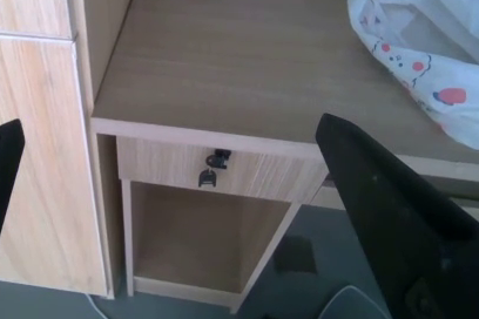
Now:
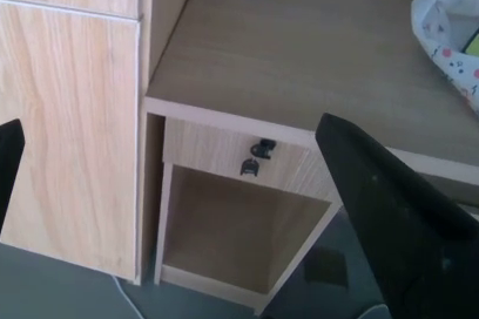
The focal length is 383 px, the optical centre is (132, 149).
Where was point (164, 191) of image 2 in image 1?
[126, 207]
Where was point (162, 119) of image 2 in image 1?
[113, 138]
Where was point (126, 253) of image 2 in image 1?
[95, 271]
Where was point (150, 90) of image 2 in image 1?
[97, 110]
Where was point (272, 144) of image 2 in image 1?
[227, 154]
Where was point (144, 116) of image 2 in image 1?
[94, 137]
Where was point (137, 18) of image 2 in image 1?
[72, 38]
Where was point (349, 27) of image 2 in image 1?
[291, 24]
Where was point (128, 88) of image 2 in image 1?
[72, 110]
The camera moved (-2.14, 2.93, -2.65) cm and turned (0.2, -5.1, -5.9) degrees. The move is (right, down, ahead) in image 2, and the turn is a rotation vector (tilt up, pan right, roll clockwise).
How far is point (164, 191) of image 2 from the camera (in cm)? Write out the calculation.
Same point in image 1: (126, 207)
Lens distortion: small
With the camera's turn undone = (126, 207) rotated by (-0.2, 5.1, 5.9) degrees = (154, 209)
Parallax in y = 209 - 191 = 18 px
Pixels from centre = 209 - 149 = 60 px
Depth = (focal length * move down - pixels from centre * move ahead) / parallax = (383 * 2.93 - 60 * (-2.65)) / 18 = (1122.19 - (-159)) / 18 = 1281.19 / 18 = 71.2 cm
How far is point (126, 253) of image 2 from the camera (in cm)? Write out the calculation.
Same point in image 1: (95, 271)
Lens distortion: small
With the camera's turn undone = (95, 271) rotated by (-0.2, 5.1, 5.9) degrees = (117, 269)
Parallax in y = 269 - 253 = 16 px
Pixels from centre = 269 - 149 = 120 px
Depth = (focal length * move down - pixels from centre * move ahead) / parallax = (383 * 2.93 - 120 * (-2.65)) / 16 = (1122.19 - (-318)) / 16 = 1440.19 / 16 = 90.0 cm
